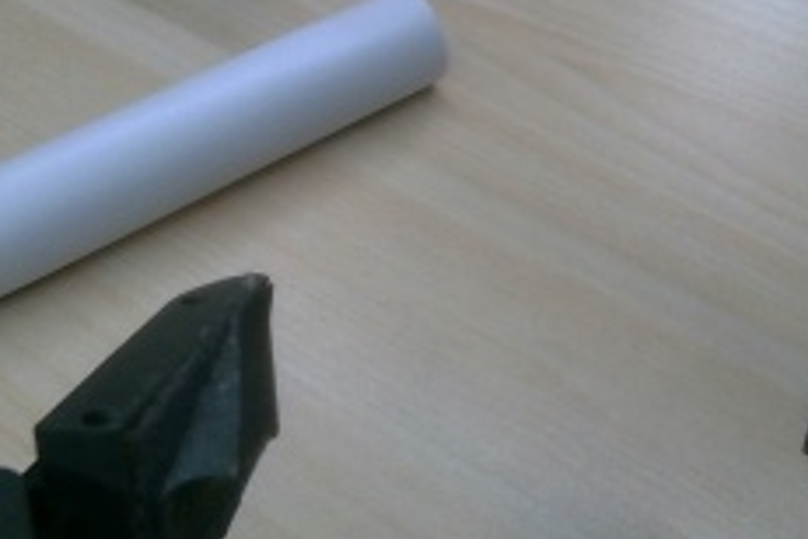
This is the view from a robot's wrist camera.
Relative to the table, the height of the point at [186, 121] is 0.019 metres.
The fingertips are 0.050 metres off the table.
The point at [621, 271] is 0.000 metres above the table.
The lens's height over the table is 0.147 metres.
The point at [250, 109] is 0.018 metres above the table.
